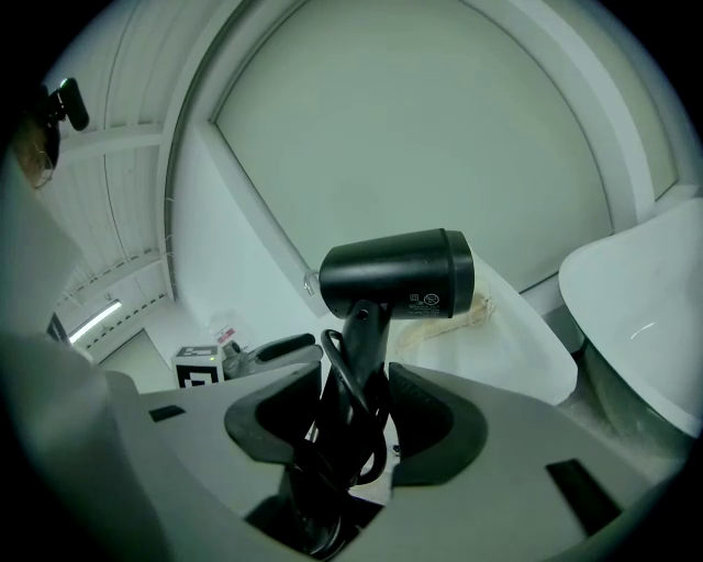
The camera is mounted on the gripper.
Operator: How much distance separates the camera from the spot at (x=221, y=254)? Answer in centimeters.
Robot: 101.6 cm or so.
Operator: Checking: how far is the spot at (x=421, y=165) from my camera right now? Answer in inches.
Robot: It's about 21.1 in away.
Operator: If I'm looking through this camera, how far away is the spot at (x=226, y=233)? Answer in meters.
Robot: Looks like 0.894 m.
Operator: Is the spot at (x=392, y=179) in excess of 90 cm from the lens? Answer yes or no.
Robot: no
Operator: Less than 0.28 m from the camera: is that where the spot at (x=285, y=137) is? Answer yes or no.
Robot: no
